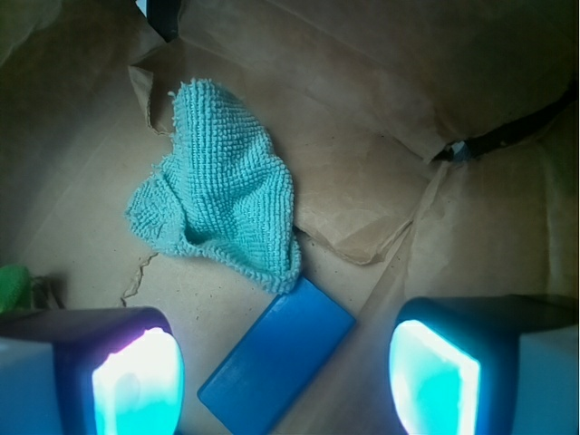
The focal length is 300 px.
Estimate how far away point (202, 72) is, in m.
0.156
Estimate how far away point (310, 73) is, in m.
0.144
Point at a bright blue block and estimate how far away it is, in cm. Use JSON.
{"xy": [299, 331], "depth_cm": 11.1}
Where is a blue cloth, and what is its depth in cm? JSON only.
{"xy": [216, 201], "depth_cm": 11.5}
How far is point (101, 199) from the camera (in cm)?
15.0
